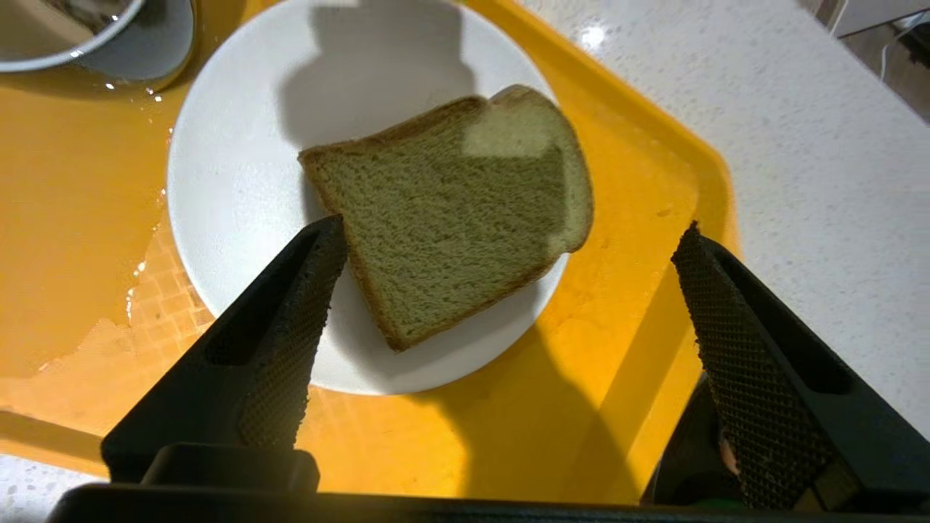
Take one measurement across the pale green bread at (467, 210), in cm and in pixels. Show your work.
Real span ≈ 9.2 cm
Endpoints: (422, 114), (507, 296)
Span in pixels = √((507 − 422)² + (296 − 114)²) = 201 px
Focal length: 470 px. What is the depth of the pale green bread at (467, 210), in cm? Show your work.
Distance from the camera = focal length × real span ÷ span in pixels = 470 × 9.2 ÷ 201 = 21.5 cm
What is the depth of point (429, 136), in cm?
20.4
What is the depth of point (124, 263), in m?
0.20
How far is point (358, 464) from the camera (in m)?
0.25
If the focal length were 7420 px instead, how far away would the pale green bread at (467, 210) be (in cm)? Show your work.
Distance from the camera = focal length × real span ÷ span in pixels = 7420 × 9.2 ÷ 201 = 339.6 cm
